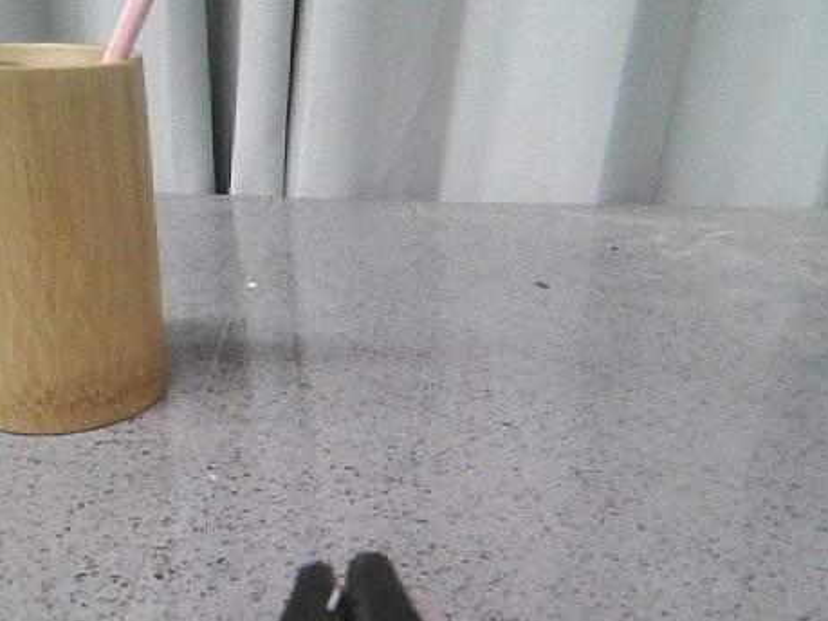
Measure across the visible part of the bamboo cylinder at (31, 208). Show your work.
Physical size ≈ 14.7 cm
Opposite edges: (18, 43), (50, 432)
Apparent size = sqrt((50 - 18)^2 + (432 - 43)^2) = 390 px
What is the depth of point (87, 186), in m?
0.294
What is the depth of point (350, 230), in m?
0.586
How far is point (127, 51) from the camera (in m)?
0.298
